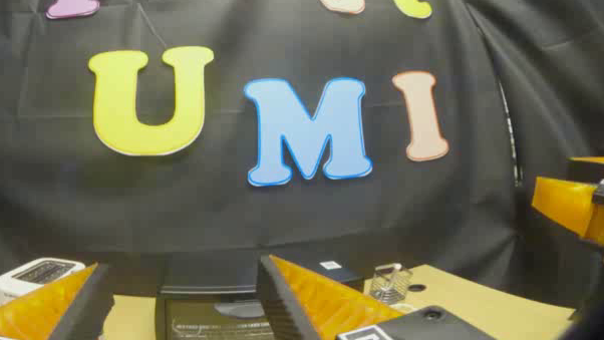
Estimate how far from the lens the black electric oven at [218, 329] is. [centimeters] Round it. about 49 cm
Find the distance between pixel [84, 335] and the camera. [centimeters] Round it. about 9 cm
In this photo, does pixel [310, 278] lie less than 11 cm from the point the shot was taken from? no
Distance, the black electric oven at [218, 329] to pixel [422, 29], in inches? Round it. about 50 in
